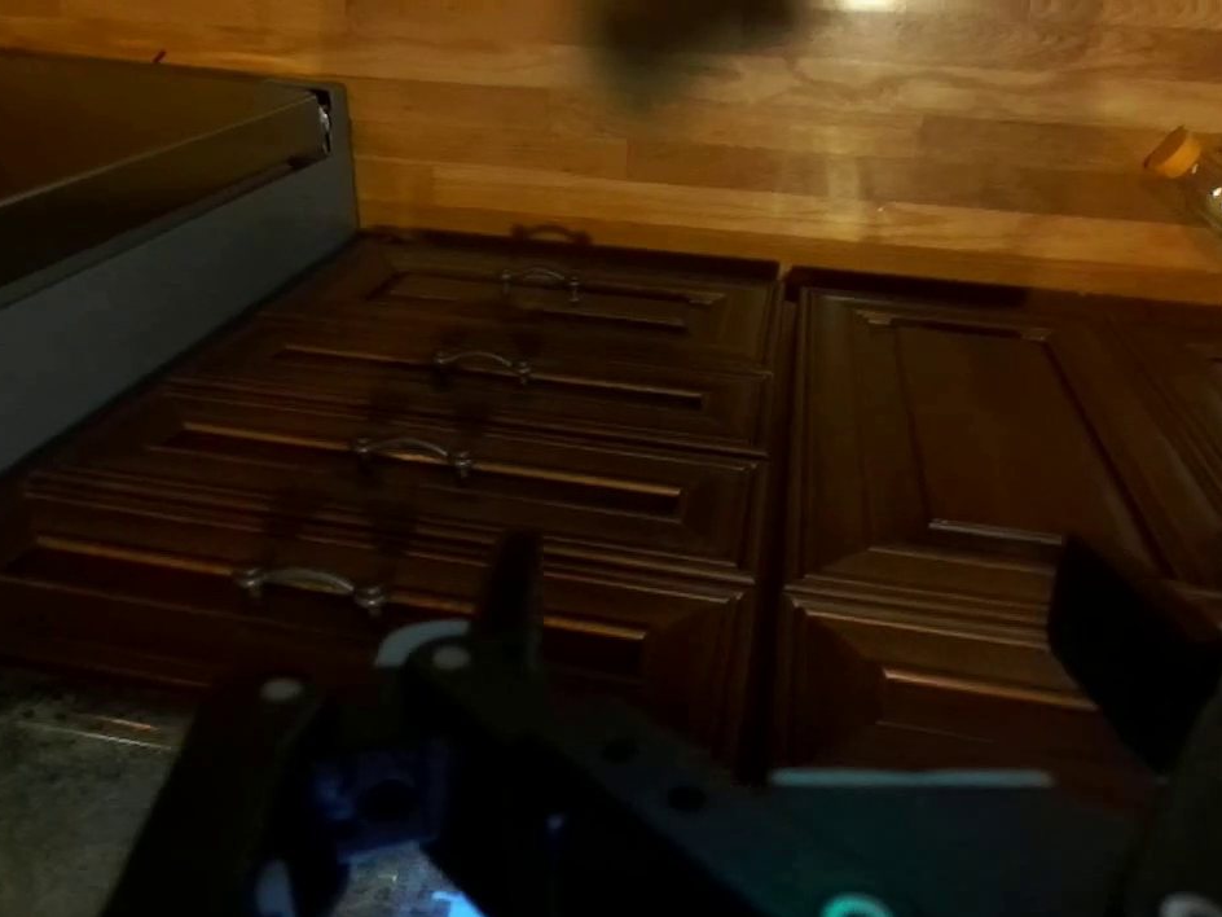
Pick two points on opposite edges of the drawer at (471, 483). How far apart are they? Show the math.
Real size: about 50.4 cm
Opposite edges: (87, 435), (751, 519)
Apparent size = sqrt((751 - 87)^2 + (519 - 435)^2) = 669 px
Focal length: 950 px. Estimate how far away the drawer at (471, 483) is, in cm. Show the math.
Distance from the camera = focal length * real size / apparent size = 950 * 50.4 / 669 = 71.6 cm
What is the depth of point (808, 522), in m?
0.666
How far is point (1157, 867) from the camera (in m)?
0.074
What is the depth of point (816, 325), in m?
1.017
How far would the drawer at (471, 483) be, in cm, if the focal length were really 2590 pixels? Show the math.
Distance from the camera = focal length * real size / apparent size = 2590 * 50.4 / 669 = 195.1 cm
